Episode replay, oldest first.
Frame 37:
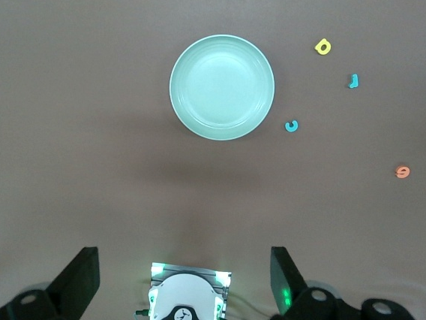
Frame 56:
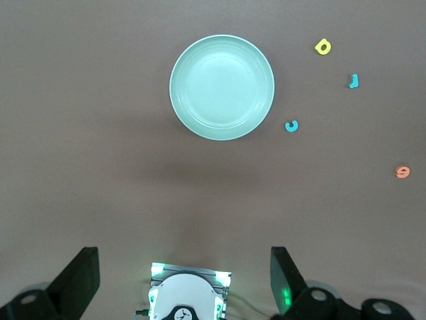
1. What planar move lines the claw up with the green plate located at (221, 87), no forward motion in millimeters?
right 43, up 134
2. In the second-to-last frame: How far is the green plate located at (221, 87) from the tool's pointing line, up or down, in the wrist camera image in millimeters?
up 134
